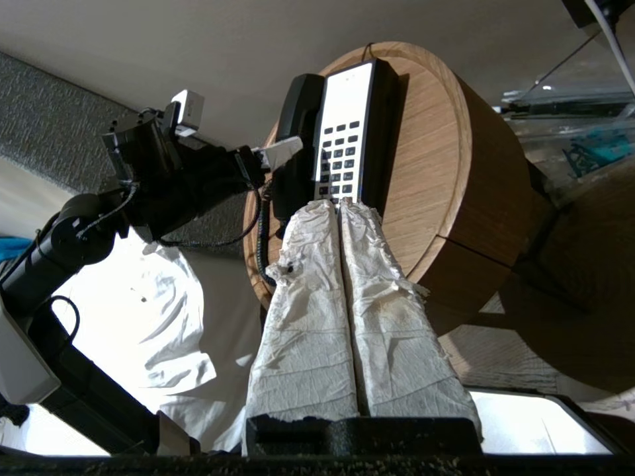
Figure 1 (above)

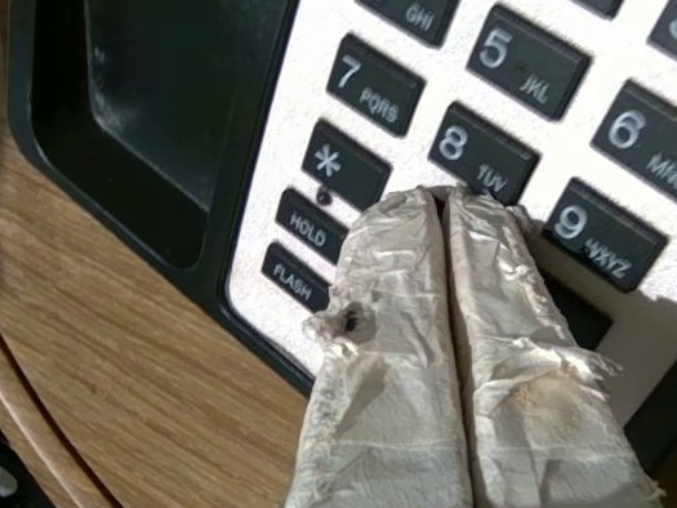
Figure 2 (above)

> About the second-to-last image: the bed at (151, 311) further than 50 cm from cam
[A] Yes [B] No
[A]
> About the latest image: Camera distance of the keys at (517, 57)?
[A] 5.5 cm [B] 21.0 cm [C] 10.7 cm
[C]
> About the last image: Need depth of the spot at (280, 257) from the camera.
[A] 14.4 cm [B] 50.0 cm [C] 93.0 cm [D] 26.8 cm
[A]
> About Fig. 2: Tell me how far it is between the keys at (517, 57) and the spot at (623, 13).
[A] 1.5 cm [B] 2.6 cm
[A]
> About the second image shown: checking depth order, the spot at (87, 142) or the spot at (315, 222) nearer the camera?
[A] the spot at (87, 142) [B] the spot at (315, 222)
[B]
